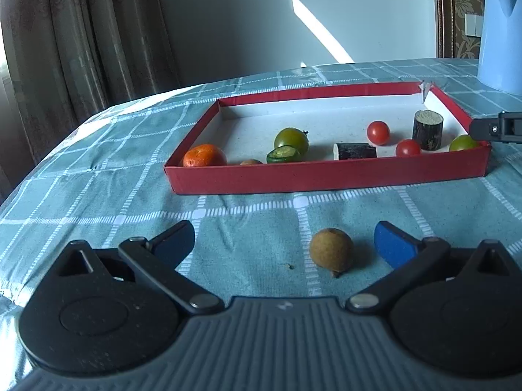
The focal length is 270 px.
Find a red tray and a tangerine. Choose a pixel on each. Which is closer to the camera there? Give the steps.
Red tray: at (226, 123), depth ≈ 38.7 cm
Tangerine: at (204, 155), depth ≈ 25.0 cm
Comparison: 25.0 < 38.7
Answer: tangerine
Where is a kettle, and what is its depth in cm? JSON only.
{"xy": [507, 66], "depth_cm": 38.3}
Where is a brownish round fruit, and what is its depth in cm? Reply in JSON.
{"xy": [330, 247], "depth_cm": 15.7}
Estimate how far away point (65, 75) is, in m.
0.650
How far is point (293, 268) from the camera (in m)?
0.172
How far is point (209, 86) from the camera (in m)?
0.611
